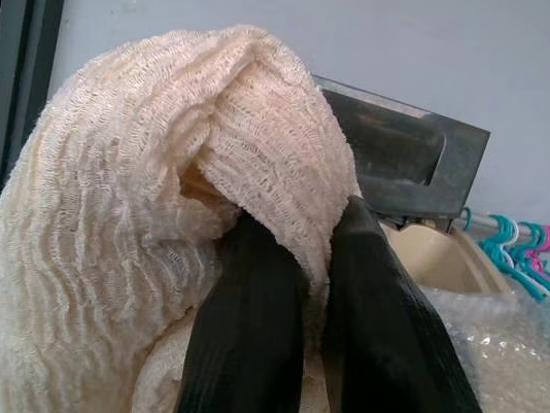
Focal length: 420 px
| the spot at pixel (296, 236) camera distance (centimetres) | 6.7 |
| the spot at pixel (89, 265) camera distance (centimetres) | 7.9 |
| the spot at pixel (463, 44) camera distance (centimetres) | 82.7 |
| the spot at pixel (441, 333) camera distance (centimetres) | 6.1 |
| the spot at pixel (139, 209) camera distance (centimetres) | 7.2 |
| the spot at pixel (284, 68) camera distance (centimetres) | 7.3 |
